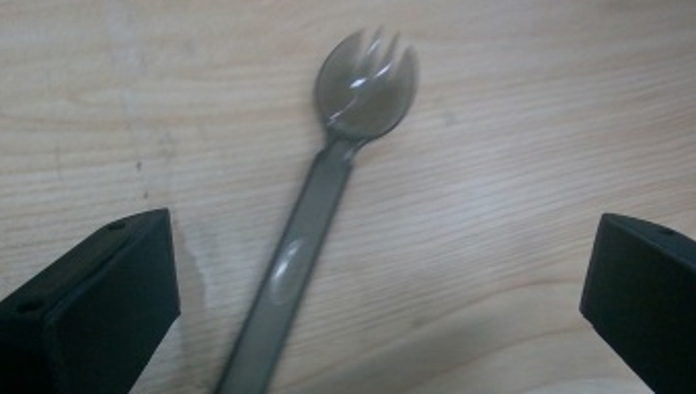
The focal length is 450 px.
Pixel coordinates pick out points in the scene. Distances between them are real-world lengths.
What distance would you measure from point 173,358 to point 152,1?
0.127 meters

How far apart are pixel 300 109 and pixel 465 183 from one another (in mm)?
57

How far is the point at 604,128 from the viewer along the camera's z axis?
0.523 feet

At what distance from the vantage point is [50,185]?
0.122 meters

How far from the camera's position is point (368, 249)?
125 millimetres

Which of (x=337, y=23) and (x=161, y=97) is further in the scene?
(x=337, y=23)

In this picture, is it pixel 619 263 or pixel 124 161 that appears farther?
pixel 124 161

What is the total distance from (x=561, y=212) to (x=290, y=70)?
3.92 inches

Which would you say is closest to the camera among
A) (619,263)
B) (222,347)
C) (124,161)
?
(619,263)

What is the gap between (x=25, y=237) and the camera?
11.4 cm

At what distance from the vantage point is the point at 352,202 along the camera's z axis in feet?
0.432

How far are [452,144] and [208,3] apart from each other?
0.102 meters

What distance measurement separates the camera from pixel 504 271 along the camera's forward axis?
0.127m

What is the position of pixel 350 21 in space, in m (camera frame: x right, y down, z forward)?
(0.001, -0.065, 0.169)

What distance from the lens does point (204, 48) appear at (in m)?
0.154

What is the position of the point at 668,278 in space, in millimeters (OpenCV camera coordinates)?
(54, 14, 75)

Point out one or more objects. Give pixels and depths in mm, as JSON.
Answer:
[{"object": "table", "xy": [538, 101], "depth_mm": 161}, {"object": "spork", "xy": [315, 247], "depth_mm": 122}]

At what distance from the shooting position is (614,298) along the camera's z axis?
0.088 metres
